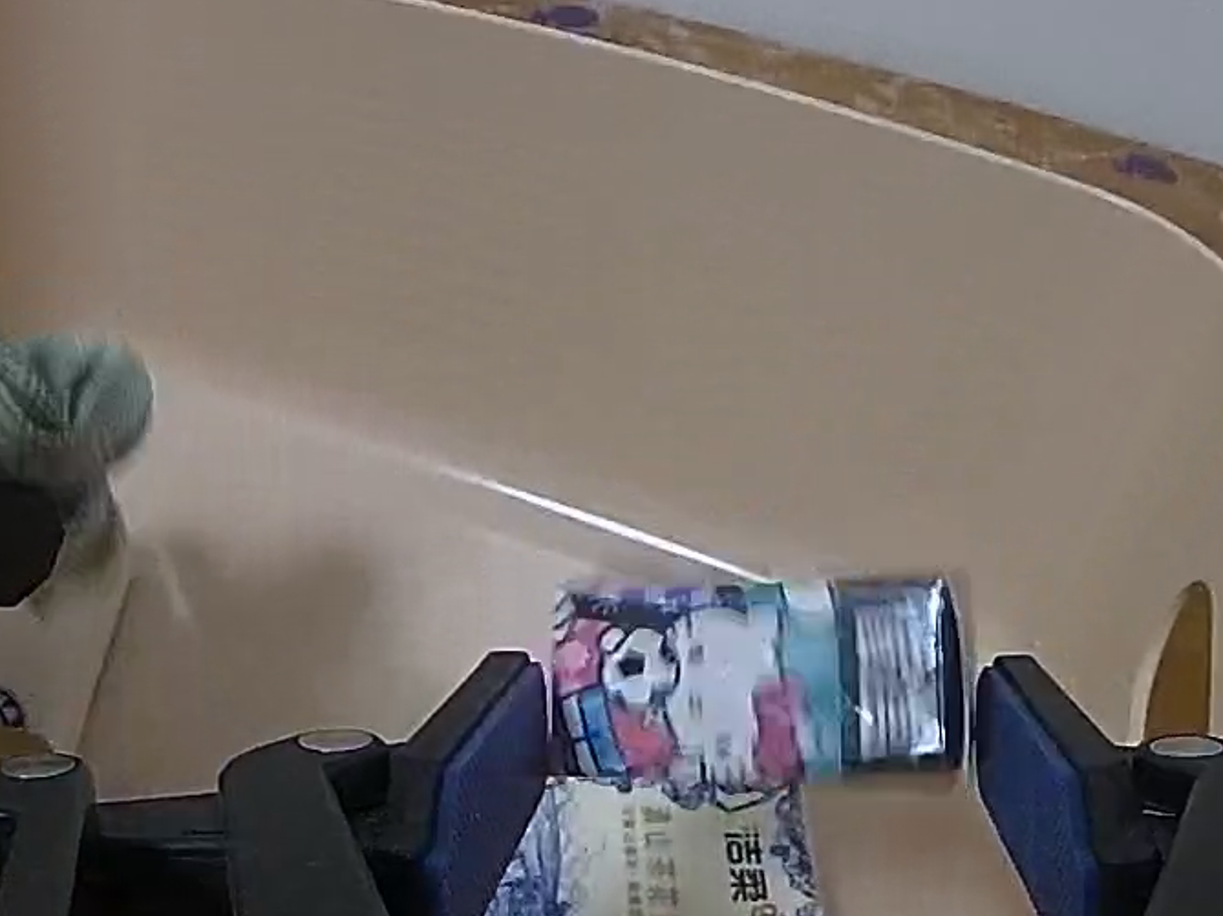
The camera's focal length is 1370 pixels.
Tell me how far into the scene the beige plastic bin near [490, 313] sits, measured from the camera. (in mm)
299 mm

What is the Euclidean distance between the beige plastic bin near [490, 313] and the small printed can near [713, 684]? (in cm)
18.4 cm

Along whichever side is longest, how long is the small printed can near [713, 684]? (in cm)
4.0 cm

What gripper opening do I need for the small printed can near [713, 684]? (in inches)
0.8 in

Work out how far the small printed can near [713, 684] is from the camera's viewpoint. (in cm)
13.0 cm

